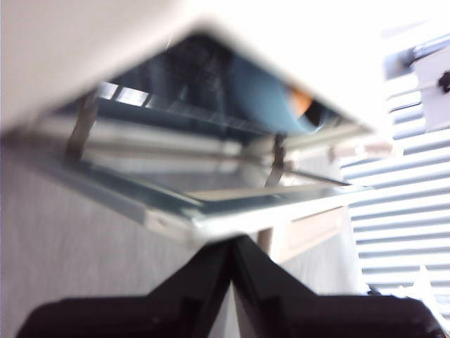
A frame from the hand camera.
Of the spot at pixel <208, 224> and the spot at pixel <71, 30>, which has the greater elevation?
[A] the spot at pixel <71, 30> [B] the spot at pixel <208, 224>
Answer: B
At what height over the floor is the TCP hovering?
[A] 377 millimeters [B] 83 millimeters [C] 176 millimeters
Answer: C
